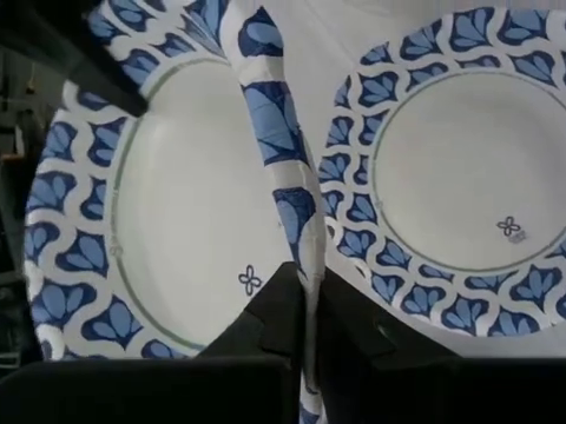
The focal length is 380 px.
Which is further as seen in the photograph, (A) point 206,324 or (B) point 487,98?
(B) point 487,98

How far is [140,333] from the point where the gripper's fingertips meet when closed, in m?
0.10

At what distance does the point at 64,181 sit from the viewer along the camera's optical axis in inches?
6.96

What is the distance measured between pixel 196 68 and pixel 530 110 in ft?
0.59

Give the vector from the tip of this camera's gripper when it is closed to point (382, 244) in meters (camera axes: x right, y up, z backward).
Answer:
(0.060, -0.002, -0.149)

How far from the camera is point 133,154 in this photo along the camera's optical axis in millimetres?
183

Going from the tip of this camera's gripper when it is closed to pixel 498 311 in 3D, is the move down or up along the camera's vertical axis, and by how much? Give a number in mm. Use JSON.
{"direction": "down", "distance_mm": 36}

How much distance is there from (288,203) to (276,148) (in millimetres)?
13

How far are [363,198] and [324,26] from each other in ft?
0.55

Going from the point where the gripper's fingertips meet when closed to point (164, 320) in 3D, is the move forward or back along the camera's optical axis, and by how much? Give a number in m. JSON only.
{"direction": "forward", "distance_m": 0.067}

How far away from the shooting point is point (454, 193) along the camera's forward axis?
0.24 metres

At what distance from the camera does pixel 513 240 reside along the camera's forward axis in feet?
0.71

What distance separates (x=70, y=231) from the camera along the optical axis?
177 millimetres

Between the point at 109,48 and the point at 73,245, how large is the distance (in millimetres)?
91

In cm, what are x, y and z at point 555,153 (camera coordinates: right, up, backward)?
(14.5, 3.1, -20.7)

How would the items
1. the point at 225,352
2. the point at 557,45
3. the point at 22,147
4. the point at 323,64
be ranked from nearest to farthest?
the point at 225,352 → the point at 557,45 → the point at 323,64 → the point at 22,147

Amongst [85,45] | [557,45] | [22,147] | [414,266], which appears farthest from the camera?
[22,147]

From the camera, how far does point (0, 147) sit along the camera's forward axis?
3227mm

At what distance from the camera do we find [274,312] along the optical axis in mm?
74

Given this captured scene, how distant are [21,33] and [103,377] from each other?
17.8 cm

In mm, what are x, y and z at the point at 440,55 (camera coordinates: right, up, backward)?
(97, 96, -239)

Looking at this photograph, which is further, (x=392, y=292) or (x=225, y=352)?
(x=392, y=292)

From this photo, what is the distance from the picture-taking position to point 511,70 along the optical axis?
0.715ft

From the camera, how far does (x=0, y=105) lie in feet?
11.29

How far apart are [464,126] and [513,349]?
0.13m

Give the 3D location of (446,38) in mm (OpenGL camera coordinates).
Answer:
(98, 105, -234)

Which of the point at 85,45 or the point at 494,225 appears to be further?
the point at 494,225
